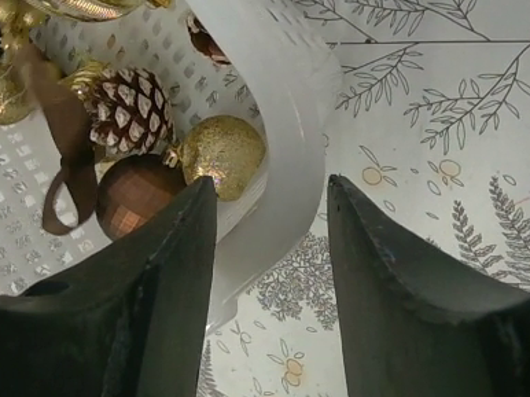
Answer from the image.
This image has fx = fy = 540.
To get rid of the pine cone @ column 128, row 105 with a single half-width crop, which side should I cut away, left or right?
=> Left.
If objects were handed over in order from the top of the image to the bottom, which of the pine cone or the brown ball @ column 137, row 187 would be handed over first?
=> The pine cone.
